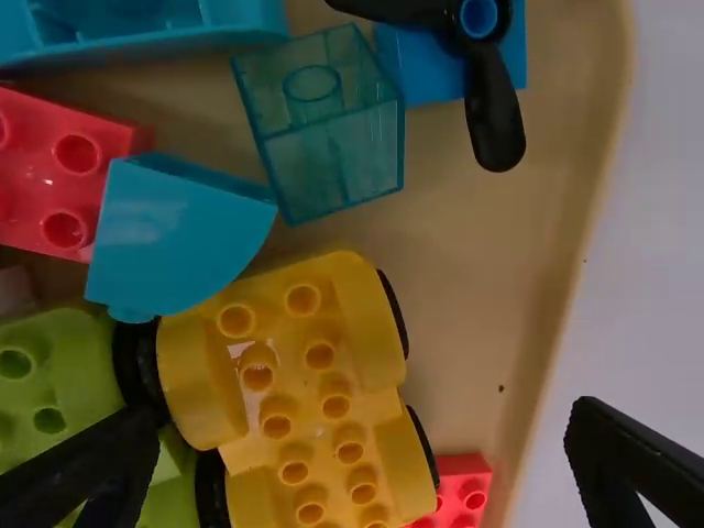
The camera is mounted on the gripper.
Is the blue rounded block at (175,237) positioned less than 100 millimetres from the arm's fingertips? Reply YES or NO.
YES.
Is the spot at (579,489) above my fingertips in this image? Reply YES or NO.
NO.
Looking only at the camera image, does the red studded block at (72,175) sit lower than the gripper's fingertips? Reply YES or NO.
NO.
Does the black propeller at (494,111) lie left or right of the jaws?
right
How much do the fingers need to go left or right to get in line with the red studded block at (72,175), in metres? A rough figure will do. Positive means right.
-0.06
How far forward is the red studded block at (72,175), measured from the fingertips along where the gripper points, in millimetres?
21
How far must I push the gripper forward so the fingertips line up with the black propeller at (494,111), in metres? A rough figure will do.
0.03
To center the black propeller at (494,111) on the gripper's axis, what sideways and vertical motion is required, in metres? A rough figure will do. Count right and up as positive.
(0.03, 0.06)
